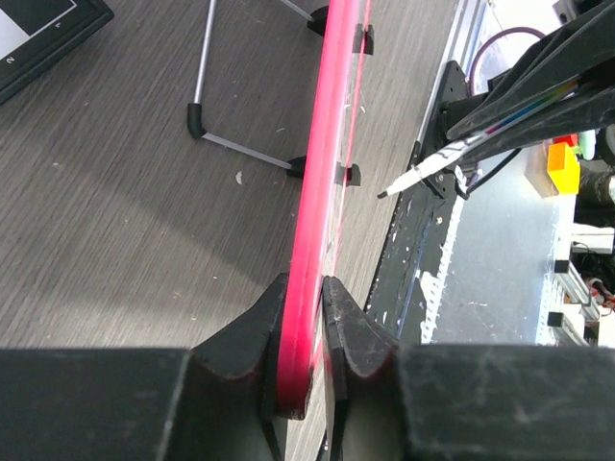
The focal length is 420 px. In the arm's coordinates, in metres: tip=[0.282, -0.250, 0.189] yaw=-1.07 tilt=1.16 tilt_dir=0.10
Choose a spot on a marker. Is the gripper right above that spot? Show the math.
Marker: at (415, 177)
Where the gripper would land: (137, 284)
Error right in the image ≈ 0.113 m
Error up in the image ≈ 0.066 m
Image right, in the arm's axes = (cos(yaw), sin(yaw)) = (cos(-1.07), sin(-1.07)) = (0.480, -0.877)
Image up, in the arm's axes = (-sin(yaw), cos(yaw)) = (0.877, 0.480)
Move = error right * image right + error up * image up = 0.113 * (0.480, -0.877) + 0.066 * (0.877, 0.480) = (0.112, -0.067) m
New position = tip + move = (0.282, -0.250) + (0.112, -0.067) = (0.394, -0.317) m
Length of the move = sqrt(0.112^2 + (-0.067)^2) = 0.131 m
Lined up (within 0.02 m)? 0.131 >= 0.02, so no
